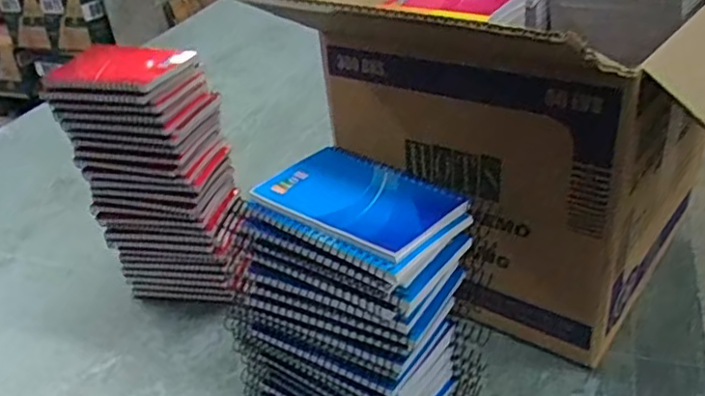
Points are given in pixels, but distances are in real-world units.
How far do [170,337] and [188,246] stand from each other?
0.103 metres

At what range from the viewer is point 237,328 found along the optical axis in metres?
0.491

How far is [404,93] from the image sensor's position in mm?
566

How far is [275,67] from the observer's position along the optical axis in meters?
1.547

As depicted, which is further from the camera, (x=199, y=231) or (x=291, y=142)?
(x=291, y=142)

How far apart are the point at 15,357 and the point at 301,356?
40.9 centimetres

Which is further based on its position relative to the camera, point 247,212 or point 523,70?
point 523,70

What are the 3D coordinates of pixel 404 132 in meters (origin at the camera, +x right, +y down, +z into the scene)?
(0.050, -0.063, 0.604)

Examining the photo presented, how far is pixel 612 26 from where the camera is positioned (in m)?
0.647

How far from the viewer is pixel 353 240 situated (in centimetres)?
38.2

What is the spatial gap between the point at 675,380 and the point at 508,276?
7.09 inches

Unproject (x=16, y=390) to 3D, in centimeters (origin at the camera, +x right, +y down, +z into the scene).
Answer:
(-34.6, 19.8, 64.9)

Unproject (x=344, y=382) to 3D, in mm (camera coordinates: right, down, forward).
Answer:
(-6, 132, 448)

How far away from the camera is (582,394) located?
57.9cm

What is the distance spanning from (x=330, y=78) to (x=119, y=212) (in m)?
0.275

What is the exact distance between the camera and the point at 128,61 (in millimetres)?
647

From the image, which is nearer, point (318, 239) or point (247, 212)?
point (318, 239)

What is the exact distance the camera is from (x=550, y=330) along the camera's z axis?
607 millimetres

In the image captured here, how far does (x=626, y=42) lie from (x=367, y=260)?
1.525 ft

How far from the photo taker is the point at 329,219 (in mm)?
398

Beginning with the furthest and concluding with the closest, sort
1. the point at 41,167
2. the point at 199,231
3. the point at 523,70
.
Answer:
1. the point at 41,167
2. the point at 199,231
3. the point at 523,70

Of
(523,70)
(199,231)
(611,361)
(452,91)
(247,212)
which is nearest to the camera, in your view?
(247,212)

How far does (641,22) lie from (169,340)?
60.9 centimetres
